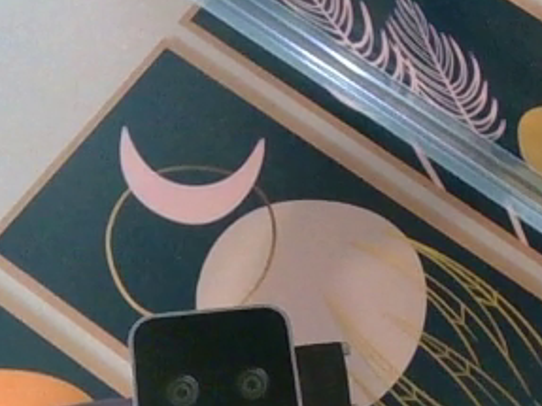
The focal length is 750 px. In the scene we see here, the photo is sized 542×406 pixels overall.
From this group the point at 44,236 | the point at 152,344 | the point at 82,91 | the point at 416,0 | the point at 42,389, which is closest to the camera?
the point at 152,344

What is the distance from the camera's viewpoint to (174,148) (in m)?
0.882

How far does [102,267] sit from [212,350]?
0.661 meters

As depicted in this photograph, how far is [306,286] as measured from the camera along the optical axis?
0.819 m

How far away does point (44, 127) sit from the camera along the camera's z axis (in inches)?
35.27

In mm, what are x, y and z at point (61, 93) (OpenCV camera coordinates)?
(-237, -122, 909)

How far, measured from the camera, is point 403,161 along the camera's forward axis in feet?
2.832

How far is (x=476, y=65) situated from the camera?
738 millimetres

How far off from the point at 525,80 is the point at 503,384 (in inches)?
12.48

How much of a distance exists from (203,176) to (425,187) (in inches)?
9.98

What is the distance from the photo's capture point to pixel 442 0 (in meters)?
0.701

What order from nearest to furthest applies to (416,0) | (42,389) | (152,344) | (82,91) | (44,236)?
(152,344) → (416,0) → (42,389) → (44,236) → (82,91)

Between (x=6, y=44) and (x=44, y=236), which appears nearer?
(x=44, y=236)

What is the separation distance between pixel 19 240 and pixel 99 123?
0.160 meters

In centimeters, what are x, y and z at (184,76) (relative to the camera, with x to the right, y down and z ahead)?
(-9.8, -14.4, 91.2)

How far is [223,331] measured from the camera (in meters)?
0.200

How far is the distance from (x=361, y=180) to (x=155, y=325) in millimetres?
676

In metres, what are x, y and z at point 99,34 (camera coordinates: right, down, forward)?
(-0.198, -0.193, 0.934)

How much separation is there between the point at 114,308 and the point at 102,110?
23.4 cm

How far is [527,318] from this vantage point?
792mm

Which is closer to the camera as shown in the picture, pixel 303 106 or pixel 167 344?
pixel 167 344

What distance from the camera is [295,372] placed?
198 millimetres

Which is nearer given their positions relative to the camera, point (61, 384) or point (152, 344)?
point (152, 344)
